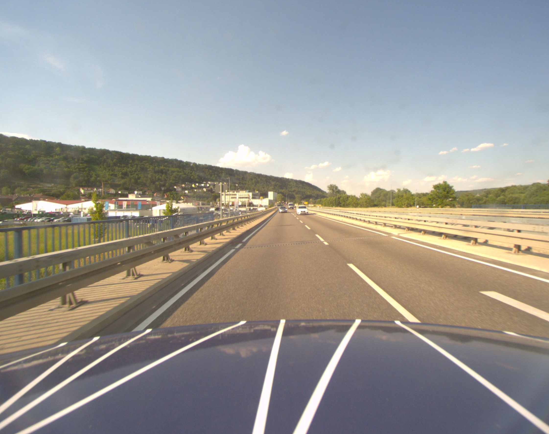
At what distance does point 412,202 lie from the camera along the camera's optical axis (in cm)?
5970

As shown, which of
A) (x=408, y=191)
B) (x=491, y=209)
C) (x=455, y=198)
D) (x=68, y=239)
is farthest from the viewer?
(x=408, y=191)

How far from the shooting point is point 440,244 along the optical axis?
29.6 ft

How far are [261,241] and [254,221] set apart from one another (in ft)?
41.5

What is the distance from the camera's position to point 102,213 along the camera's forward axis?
63.7 feet

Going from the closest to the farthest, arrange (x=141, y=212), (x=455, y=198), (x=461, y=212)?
(x=461, y=212), (x=455, y=198), (x=141, y=212)

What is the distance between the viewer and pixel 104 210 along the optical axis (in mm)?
19788

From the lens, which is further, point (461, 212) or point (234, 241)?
point (461, 212)

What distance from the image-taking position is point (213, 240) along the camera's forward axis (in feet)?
32.9

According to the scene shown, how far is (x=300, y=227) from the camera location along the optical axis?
20.8m

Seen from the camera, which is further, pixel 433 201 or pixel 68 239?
pixel 433 201

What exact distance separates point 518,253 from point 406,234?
6.06 metres

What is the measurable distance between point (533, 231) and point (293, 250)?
7748 mm

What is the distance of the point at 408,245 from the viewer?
9.56 m

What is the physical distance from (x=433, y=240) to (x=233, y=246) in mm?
8975

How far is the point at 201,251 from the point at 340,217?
68.4 feet

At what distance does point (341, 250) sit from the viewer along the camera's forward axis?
9.04 m

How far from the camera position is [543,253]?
4938 millimetres

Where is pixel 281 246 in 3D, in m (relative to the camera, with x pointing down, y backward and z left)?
(1.38, -10.42, -0.34)

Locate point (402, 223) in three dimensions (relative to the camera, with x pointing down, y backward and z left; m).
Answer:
(0.32, -11.40, -6.73)

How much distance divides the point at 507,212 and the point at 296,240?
18.7 meters

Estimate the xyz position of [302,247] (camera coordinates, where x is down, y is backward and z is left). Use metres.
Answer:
(1.36, -10.10, -1.28)

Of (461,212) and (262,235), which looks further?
(461,212)
